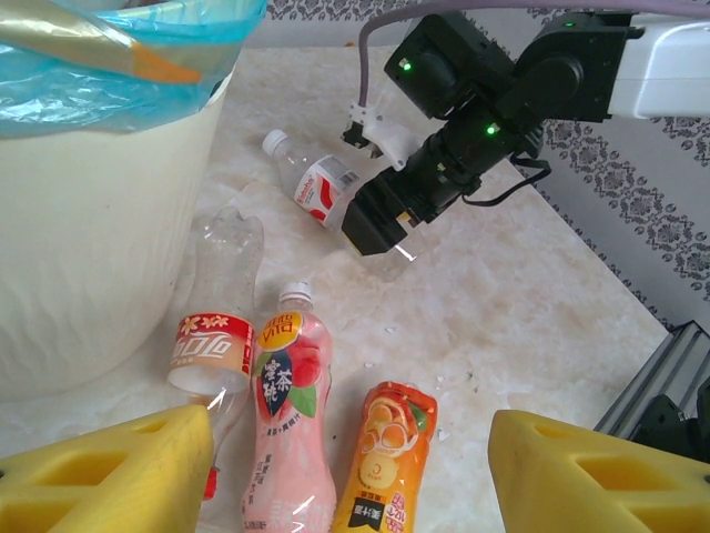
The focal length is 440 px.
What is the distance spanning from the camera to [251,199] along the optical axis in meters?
0.50

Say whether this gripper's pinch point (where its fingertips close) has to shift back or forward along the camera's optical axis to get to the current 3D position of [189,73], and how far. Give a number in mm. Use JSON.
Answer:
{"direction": "forward", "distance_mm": 55}

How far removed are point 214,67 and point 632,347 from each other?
2.172 feet

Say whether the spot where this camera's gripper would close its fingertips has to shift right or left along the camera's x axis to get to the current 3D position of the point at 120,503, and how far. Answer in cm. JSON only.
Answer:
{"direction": "left", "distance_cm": 3.2}

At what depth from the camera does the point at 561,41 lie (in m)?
0.28

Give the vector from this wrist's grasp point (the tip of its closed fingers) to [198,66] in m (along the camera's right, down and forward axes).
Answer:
(-0.053, -0.106, 0.058)

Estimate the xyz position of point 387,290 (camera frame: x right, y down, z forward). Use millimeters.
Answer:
(46, 23, 500)

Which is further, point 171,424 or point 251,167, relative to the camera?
point 251,167

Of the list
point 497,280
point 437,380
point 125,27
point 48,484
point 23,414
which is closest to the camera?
point 48,484

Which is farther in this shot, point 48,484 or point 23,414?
point 23,414

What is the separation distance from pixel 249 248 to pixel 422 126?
42.7 centimetres

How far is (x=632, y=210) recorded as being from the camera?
0.72 meters

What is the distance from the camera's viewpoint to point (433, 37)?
0.33 metres

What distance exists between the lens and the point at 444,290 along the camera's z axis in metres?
0.53

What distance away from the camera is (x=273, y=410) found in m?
0.32

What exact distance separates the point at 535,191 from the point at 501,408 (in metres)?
0.43

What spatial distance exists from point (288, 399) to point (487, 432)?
0.23 m

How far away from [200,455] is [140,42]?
0.371 ft

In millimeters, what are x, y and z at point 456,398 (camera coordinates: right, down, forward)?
(113, 133, 453)

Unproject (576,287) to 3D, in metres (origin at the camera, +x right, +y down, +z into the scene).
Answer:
(0.337, 0.025, 0.640)

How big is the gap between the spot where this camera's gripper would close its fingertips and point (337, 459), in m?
0.31

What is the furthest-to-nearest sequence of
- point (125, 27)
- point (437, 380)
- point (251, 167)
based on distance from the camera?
1. point (251, 167)
2. point (437, 380)
3. point (125, 27)

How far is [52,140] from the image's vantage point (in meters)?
0.13

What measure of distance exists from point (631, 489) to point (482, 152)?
0.32 meters

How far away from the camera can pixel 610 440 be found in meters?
0.07

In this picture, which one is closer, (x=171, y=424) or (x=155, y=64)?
(x=171, y=424)

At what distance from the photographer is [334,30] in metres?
0.77
